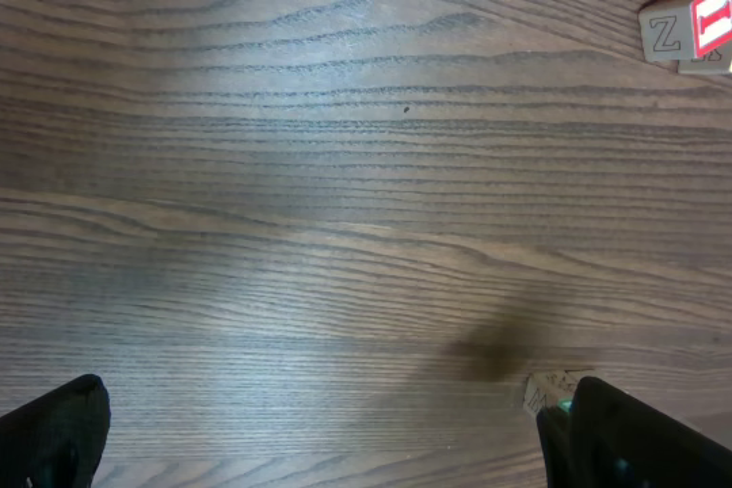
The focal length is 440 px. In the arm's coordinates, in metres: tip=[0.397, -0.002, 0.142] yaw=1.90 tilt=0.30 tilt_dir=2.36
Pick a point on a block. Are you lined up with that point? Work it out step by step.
Block: pixel (687, 27)
Spot straight below the gripper: (256, 221)
Error right in the image ≈ 0.226 m
Error up in the image ≈ 0.098 m
Image right, in the arm's axes = (cos(yaw), sin(yaw)) = (cos(1.90), sin(1.90)) = (-0.323, 0.946)
Image up, in the arm's axes = (-sin(yaw), cos(yaw)) = (-0.946, -0.323)
Move = error right × image right + error up × image up = 0.226 × (-0.323, 0.946) + 0.098 × (-0.946, -0.323) = (-0.166, 0.182) m
New position = tip + move = (0.397, -0.002) + (-0.166, 0.182) = (0.231, 0.180) m
Distance to move = √((-0.166)² + 0.182²) = 0.246 m
Lined up (within 0.02 m)? 0.246 ≥ 0.02, so no
